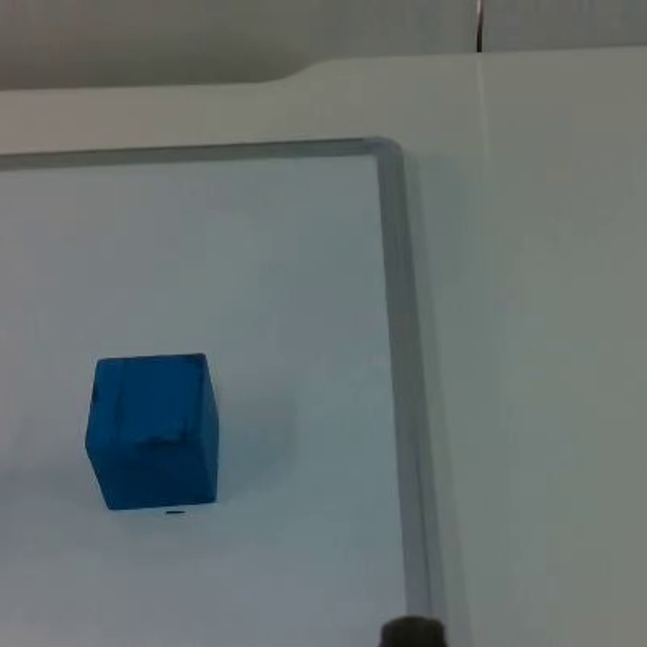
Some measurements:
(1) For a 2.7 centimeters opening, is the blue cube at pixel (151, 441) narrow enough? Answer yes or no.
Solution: no
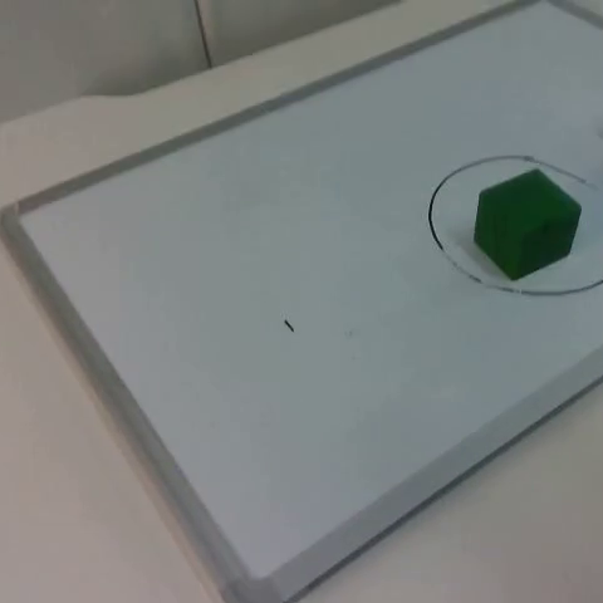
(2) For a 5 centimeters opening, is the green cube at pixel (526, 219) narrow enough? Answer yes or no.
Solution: no
